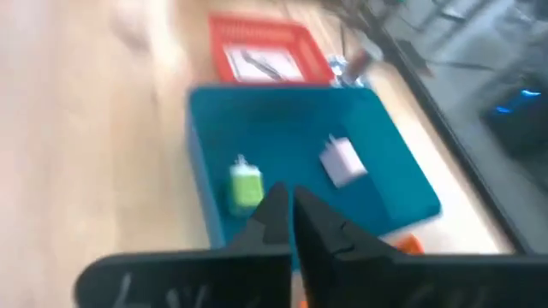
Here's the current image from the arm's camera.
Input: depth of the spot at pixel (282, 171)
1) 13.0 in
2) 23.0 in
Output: 1
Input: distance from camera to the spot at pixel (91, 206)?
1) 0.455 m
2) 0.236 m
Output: 2
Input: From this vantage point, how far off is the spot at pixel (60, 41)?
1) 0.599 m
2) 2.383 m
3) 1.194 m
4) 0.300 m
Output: 4
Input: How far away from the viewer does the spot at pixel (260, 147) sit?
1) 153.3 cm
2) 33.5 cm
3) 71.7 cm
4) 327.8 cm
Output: 2
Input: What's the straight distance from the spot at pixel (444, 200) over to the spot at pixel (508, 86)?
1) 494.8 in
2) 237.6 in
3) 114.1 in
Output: 3
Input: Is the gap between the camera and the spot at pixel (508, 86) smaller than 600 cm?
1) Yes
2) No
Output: 1
